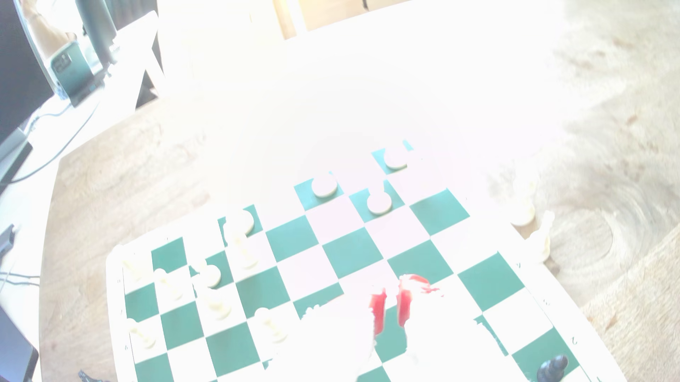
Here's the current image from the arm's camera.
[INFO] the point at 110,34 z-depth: 64.1 centimeters.
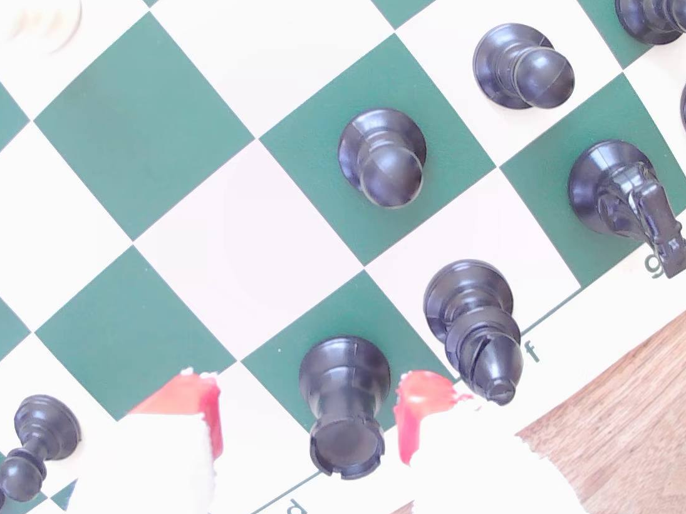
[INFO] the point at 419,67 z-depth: 15.6 centimeters.
